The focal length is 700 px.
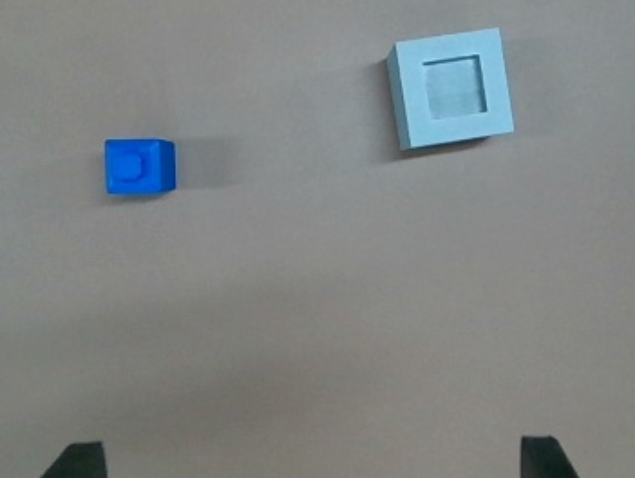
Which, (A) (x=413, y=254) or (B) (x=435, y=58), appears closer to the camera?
(B) (x=435, y=58)

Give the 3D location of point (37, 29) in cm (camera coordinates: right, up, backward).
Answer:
(-26.1, 19.6, -65.7)

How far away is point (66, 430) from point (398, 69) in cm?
45.8

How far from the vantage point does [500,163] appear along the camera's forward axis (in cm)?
66.5

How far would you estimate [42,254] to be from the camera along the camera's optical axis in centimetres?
67.4

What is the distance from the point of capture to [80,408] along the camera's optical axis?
0.685 meters

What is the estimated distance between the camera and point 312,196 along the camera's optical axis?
0.669m

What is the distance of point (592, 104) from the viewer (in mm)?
659

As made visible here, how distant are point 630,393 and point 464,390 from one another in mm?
168

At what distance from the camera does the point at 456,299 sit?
0.675 m

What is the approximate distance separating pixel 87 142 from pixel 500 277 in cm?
41.4

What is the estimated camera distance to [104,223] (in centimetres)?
67.1

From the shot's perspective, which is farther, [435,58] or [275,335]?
[275,335]

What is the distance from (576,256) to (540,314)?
0.220 feet

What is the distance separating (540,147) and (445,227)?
12.1 centimetres

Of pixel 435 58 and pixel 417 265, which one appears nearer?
pixel 435 58

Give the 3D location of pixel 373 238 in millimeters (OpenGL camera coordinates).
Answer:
(55, 2, -671)

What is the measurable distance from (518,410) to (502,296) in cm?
11.4

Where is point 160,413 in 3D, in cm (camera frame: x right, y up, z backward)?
(-14.8, -16.5, -68.5)

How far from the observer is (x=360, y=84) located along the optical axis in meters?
0.660

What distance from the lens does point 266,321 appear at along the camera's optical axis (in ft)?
2.224
